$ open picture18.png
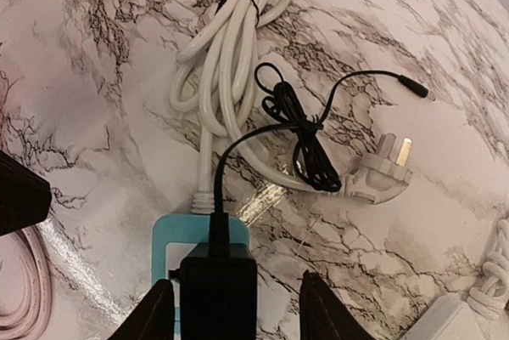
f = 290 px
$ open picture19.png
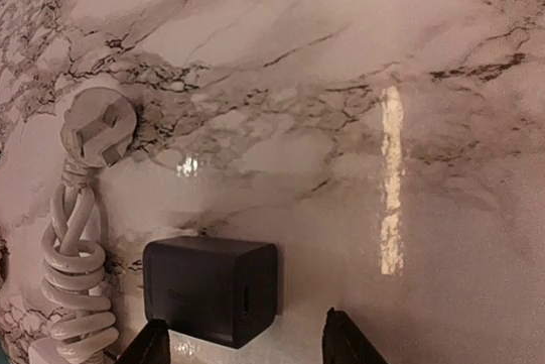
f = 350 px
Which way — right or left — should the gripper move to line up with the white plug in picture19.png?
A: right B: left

B

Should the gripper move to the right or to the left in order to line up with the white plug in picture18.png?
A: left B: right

B

